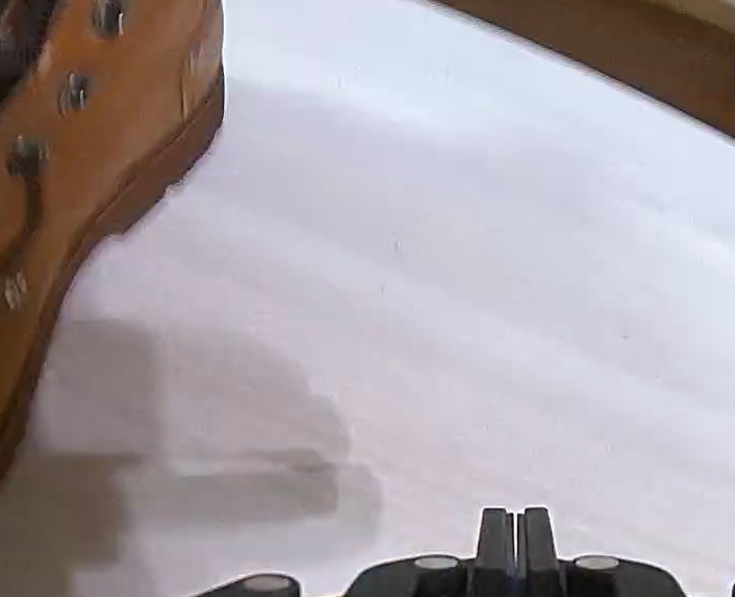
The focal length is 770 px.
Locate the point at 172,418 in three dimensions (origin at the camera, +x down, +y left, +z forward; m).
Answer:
(0.037, 0.063, 0.239)

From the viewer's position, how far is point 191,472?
0.753ft

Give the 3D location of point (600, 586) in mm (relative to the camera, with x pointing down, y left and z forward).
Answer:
(37, -29, 91)

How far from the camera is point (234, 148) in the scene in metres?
0.303

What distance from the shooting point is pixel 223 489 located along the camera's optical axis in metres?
0.228

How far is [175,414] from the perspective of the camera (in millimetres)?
239

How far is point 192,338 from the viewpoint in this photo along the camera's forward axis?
10.04 inches

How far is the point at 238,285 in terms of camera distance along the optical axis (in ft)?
0.882

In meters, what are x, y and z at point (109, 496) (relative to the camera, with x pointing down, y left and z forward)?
(0.058, 0.080, 0.221)

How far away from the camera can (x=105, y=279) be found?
0.262m

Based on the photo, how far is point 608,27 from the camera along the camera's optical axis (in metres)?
1.488

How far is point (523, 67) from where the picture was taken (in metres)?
0.354
